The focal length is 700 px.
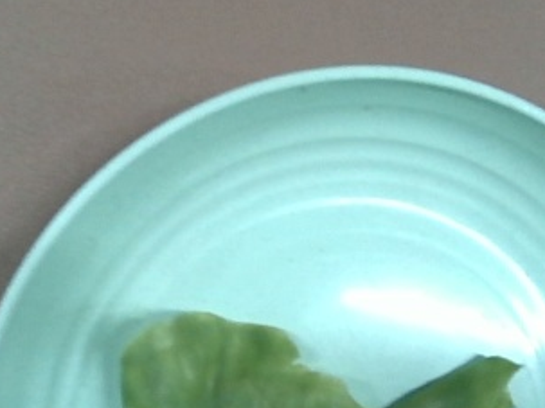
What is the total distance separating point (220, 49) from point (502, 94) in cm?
7.6

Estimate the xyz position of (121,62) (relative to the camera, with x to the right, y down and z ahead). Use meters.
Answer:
(-0.041, -0.038, 0.192)

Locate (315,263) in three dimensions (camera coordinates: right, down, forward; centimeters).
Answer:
(1.1, 1.6, 18.4)

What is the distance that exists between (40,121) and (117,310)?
55mm

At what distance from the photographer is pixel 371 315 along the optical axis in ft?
0.605

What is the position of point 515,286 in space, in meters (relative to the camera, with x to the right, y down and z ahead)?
(0.067, 0.023, 0.189)

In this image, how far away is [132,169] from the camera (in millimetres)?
162

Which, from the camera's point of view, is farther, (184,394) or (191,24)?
(191,24)

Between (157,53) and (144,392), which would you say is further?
(157,53)

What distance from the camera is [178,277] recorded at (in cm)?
17.8

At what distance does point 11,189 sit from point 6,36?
4.0 centimetres

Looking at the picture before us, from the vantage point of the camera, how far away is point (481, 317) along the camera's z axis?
7.39 inches

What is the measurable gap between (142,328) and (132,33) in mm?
79

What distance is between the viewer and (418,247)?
0.618 feet

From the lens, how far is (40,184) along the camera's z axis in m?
0.186

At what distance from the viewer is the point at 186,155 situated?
170 mm

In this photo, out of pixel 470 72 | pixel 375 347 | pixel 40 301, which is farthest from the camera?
pixel 470 72

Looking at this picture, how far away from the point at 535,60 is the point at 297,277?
0.098m

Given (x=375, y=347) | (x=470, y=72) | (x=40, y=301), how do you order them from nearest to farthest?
(x=40, y=301)
(x=375, y=347)
(x=470, y=72)

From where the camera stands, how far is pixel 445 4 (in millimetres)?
206

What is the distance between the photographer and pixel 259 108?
17.0 centimetres

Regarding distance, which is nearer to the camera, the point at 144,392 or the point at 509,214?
the point at 144,392

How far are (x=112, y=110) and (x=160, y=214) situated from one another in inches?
1.39
